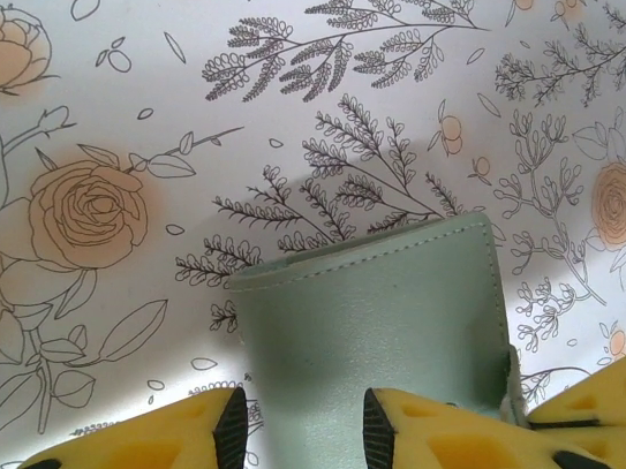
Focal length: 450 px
Compute the depth of the point at x=179, y=311 in camera coordinates. In m, please. Answer in JSON. -> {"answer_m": 0.117}
From the camera, how far is the point at x=616, y=194? In m, please. Answer in JSON. -> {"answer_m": 0.213}
what is distance of the point at x=216, y=83 to the camera
In m, please. Answer in JSON. -> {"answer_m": 0.120}
In three-dimensional space, how far apart are the point at x=216, y=83 and the point at x=39, y=35? In m, please. Answer in JSON. -> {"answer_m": 0.042}
Given the point at x=537, y=369 and the point at x=39, y=35, return the one farther from the camera. Answer in JSON. -> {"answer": "point at x=537, y=369"}
What's the camera's distance to the point at x=355, y=452? In m, please. Answer in JSON. -> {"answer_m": 0.113}
